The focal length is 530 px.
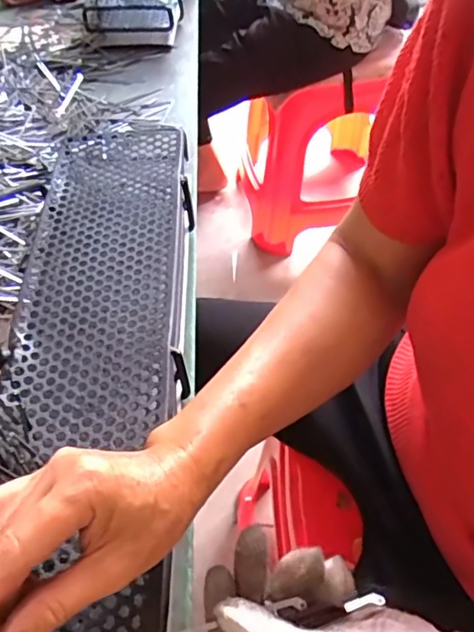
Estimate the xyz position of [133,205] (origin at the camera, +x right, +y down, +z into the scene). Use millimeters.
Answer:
(-108, -116, 549)

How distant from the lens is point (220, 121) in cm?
144.1

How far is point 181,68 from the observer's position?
88.4cm

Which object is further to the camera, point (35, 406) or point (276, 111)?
point (276, 111)

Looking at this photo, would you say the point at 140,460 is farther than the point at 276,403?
No

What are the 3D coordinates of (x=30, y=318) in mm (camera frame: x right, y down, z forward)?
(-181, 2, 458)

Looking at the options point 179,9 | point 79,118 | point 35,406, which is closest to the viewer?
point 35,406

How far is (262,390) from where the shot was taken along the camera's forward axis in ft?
1.107

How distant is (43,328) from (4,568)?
25.5 centimetres

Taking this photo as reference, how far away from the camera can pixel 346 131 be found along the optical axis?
1644 millimetres

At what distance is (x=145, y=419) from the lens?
0.401 metres

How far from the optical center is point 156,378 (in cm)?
42.0

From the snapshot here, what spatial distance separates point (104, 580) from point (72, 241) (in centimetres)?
33.9

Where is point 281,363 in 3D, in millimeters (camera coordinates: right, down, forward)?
(28, 30, 349)

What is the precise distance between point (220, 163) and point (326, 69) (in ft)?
1.682

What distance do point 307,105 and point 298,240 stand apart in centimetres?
36.1

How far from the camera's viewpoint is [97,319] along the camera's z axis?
0.459m

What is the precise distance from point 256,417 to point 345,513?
0.978 ft

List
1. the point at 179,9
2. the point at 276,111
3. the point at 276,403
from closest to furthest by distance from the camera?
the point at 276,403 < the point at 179,9 < the point at 276,111

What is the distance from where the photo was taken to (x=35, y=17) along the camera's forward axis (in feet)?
3.291

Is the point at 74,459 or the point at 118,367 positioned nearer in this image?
the point at 74,459

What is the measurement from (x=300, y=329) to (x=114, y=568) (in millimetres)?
183

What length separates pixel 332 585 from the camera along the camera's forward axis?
0.308 m
